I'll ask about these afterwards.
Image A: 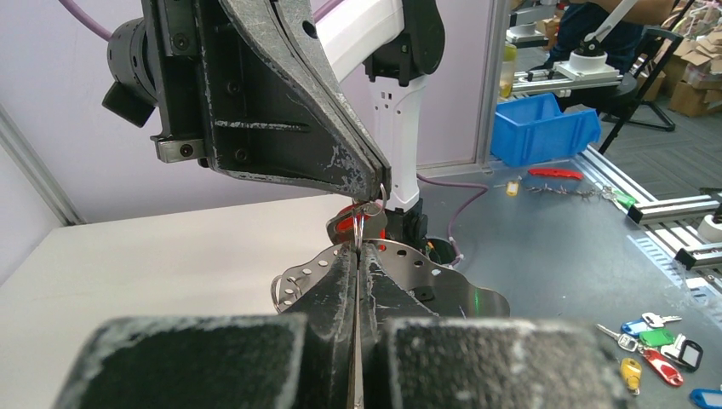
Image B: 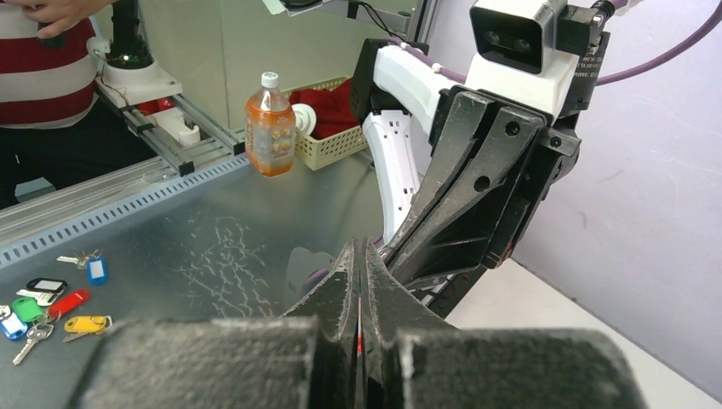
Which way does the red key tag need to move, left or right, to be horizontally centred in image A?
left
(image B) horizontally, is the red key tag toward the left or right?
left
